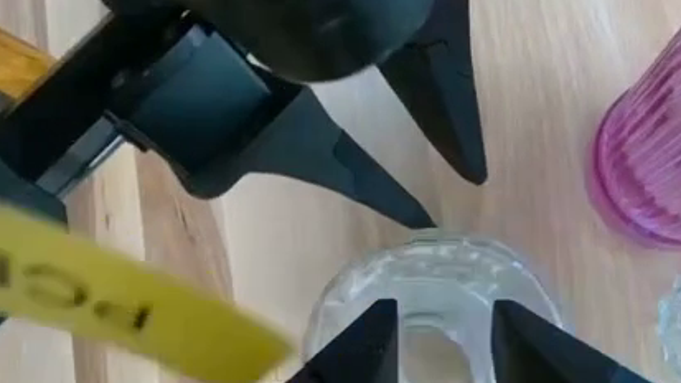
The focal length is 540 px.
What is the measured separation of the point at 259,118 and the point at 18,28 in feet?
0.95

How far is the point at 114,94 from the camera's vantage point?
107mm

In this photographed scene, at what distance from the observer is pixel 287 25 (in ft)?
0.22

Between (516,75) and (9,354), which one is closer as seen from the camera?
(516,75)

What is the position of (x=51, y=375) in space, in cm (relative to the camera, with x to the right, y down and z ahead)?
(-14.6, 9.4, 28.3)

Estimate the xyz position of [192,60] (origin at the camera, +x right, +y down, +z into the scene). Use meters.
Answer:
(-0.027, -0.024, 0.106)

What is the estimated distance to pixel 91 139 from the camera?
0.12 meters

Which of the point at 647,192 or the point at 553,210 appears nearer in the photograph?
the point at 647,192

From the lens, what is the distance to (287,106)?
108 mm

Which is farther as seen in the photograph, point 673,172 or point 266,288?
point 266,288

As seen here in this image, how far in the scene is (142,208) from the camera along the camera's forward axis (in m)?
0.29

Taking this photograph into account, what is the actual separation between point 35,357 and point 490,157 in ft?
0.82

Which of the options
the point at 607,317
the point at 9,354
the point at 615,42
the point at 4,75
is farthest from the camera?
the point at 9,354

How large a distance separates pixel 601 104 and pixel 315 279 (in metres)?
0.15

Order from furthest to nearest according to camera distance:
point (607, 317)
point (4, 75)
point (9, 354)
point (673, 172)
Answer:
1. point (9, 354)
2. point (4, 75)
3. point (607, 317)
4. point (673, 172)

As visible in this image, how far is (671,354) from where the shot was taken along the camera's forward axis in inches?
7.07

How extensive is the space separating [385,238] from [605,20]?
138mm

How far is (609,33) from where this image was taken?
21.7 cm

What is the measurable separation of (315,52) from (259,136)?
0.04 m

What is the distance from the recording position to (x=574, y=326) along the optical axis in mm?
194

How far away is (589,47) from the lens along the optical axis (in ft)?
0.71

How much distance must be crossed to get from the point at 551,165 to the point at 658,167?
5.1 centimetres

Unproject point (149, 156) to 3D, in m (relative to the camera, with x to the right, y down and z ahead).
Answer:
(-0.100, -0.018, 0.298)
